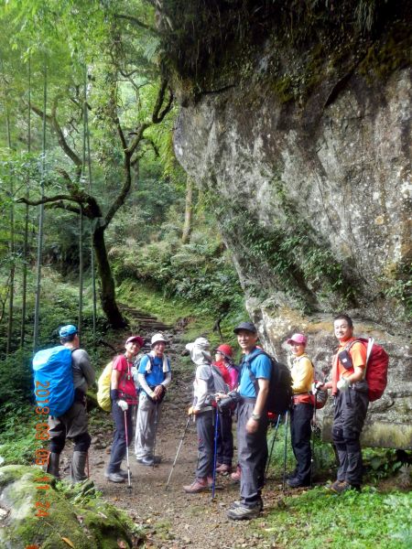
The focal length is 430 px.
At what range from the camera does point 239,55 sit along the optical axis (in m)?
8.05

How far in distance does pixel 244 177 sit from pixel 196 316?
31.8ft

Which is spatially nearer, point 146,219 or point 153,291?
point 153,291

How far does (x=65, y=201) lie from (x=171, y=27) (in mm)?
10009

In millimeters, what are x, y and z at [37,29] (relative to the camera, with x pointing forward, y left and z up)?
(7648, 3010, 4364)

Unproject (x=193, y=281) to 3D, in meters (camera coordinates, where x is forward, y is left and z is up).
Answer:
(19.08, 0.55, -0.31)

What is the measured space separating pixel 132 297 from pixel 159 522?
16561 mm

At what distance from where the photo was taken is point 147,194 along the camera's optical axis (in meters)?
25.3

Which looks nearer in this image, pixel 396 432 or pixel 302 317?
pixel 396 432

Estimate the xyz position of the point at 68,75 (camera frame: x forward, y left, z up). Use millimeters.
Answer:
(12852, 4126, 5962)

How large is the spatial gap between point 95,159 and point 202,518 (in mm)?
17526

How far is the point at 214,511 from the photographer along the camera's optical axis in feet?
16.2

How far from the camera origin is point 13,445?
7.33m

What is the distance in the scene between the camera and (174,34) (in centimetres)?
831

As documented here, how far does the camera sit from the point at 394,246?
20.2ft

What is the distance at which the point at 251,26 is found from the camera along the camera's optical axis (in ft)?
25.4

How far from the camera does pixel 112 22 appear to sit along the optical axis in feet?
30.6

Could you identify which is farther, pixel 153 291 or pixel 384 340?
pixel 153 291

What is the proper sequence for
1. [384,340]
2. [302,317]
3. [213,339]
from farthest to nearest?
[213,339] → [302,317] → [384,340]

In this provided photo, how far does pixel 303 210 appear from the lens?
7461 millimetres

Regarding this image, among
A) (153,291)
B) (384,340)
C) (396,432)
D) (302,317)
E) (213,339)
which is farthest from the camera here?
(153,291)

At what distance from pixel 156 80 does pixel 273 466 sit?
1073cm

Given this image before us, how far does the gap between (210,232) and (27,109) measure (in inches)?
370
